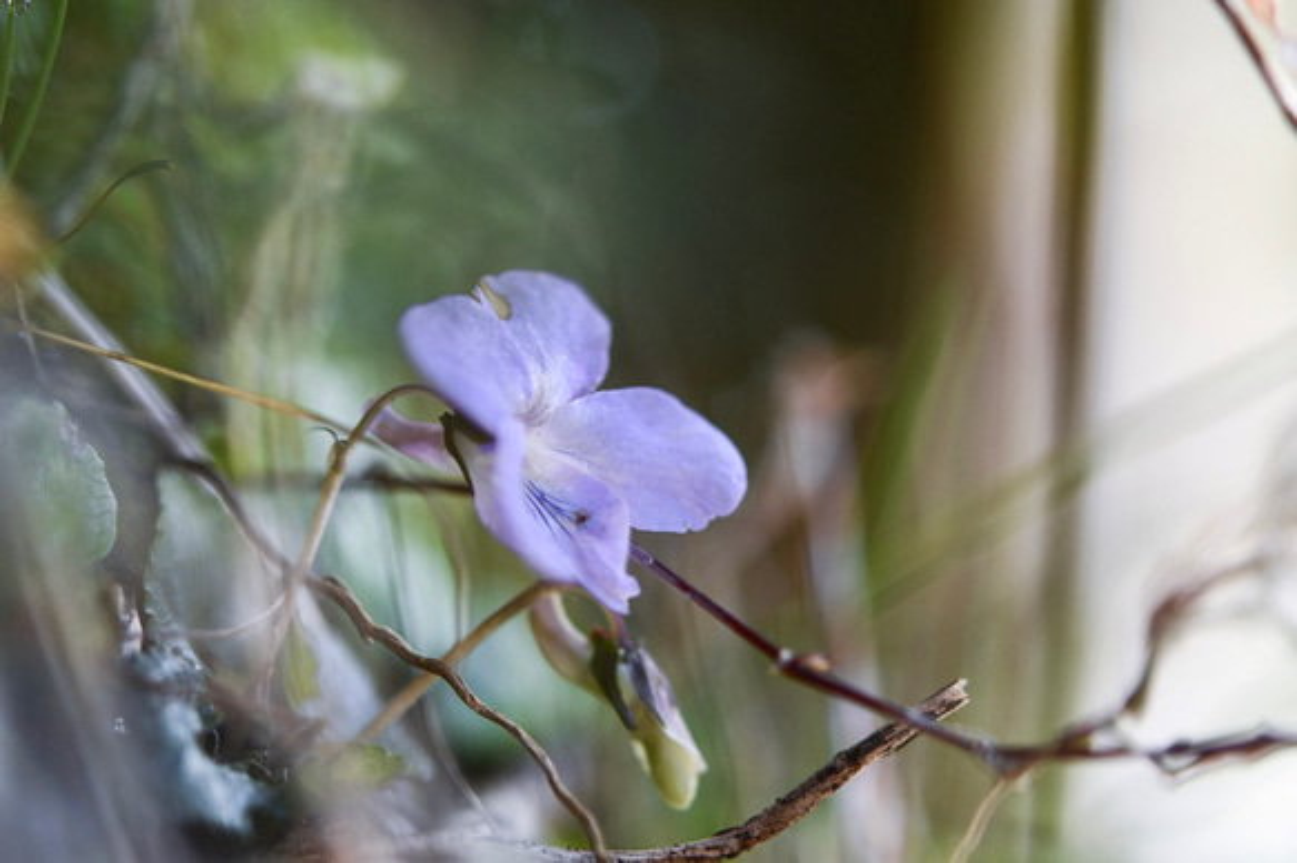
The scene depth at the violet petal at (648,457) is 0.09 m.
In this image, the depth of the thin dry twig at (452,659) is roughly 0.09 m.
The depth of pixel (127,14) minus the depth of the lower petal at (552,517) comes out to 0.03 m.
